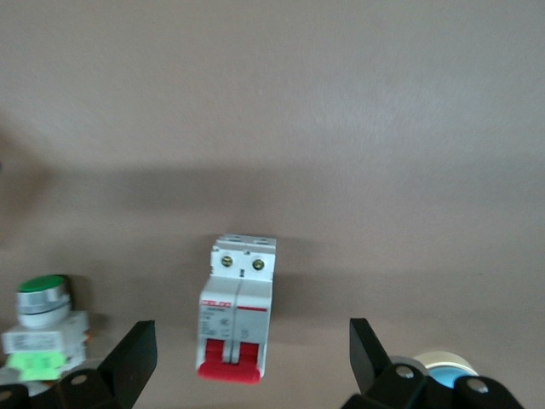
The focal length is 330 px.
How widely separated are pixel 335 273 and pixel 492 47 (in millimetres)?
177

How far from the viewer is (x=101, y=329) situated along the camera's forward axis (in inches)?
9.52

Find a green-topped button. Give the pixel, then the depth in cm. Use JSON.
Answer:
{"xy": [41, 329], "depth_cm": 21.3}

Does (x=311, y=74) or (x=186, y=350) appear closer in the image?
(x=311, y=74)

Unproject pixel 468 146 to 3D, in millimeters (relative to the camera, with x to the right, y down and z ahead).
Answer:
(128, -39, 215)

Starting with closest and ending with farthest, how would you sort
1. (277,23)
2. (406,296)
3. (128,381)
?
1. (128,381)
2. (277,23)
3. (406,296)

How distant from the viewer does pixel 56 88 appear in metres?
0.214

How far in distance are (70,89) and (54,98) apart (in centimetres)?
1.2

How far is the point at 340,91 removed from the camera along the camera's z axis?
0.694 feet

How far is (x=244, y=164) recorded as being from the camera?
220 mm

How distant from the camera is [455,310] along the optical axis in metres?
0.234

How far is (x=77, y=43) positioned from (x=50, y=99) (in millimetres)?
40

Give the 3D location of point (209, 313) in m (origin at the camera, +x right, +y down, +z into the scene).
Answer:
(-0.034, 0.056, 0.169)

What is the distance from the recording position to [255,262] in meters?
0.189

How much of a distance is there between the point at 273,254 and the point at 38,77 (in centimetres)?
19.2

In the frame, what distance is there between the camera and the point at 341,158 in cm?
21.8

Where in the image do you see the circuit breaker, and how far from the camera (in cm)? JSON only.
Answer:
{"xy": [237, 307], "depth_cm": 16.9}

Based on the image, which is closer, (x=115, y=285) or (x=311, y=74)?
(x=311, y=74)

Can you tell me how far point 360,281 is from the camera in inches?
9.13
